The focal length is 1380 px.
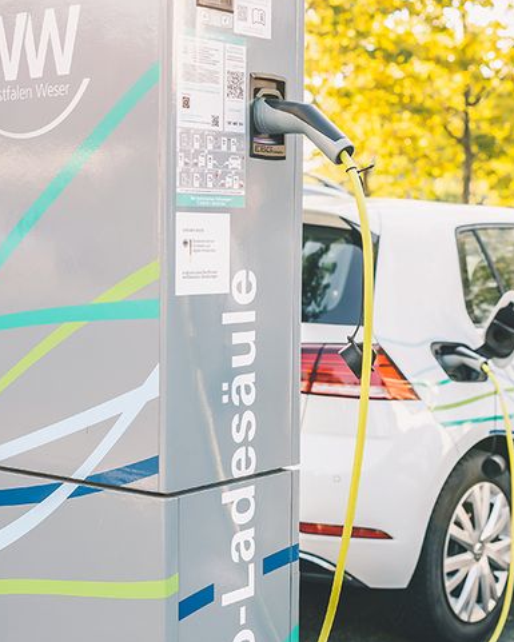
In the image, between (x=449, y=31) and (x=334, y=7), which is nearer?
(x=334, y=7)

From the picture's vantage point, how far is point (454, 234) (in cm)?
574

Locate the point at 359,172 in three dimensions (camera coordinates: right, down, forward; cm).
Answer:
(25, -37, 343)

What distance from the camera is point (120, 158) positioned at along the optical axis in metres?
2.99

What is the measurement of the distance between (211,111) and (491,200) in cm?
2915

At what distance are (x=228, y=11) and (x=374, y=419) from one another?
2.48 meters

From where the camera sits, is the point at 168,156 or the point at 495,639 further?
the point at 495,639

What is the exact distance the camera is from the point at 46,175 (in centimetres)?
313

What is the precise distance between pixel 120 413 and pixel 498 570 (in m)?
3.11

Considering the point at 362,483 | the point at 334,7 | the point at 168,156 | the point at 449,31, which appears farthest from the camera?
the point at 449,31

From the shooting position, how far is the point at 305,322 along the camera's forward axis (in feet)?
17.8

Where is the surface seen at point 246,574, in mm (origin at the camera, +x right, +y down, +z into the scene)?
(-25, 581, 3150)

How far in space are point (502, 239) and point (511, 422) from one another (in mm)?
865

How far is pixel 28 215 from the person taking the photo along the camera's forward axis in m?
3.17

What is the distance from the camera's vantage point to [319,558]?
17.1ft

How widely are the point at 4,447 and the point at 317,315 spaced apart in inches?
93.2

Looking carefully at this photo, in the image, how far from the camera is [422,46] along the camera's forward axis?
2004 cm

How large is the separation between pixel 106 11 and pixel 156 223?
0.47 metres

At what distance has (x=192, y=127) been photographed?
2960 millimetres

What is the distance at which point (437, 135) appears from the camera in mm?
23883

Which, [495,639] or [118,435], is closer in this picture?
[118,435]

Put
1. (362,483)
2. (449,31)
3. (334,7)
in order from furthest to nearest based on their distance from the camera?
(449,31)
(334,7)
(362,483)

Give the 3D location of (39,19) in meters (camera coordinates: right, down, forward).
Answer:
(-0.48, -0.66, 3.12)
